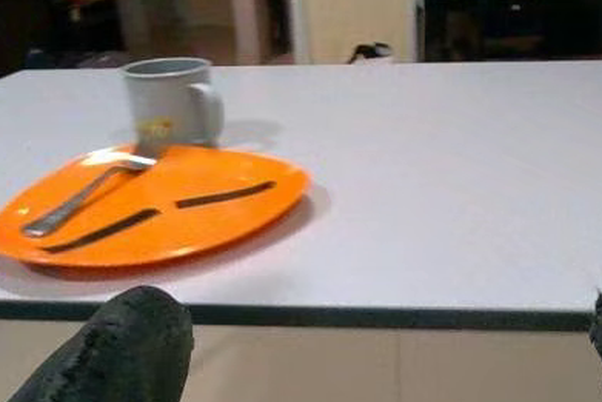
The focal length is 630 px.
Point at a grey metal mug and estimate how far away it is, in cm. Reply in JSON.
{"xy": [174, 97], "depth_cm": 53.7}
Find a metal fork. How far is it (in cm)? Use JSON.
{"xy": [82, 197], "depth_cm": 45.2}
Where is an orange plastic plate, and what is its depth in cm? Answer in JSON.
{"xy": [190, 201], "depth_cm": 44.8}
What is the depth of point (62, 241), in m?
0.402
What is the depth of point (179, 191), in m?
0.462
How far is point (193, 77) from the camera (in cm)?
54.6
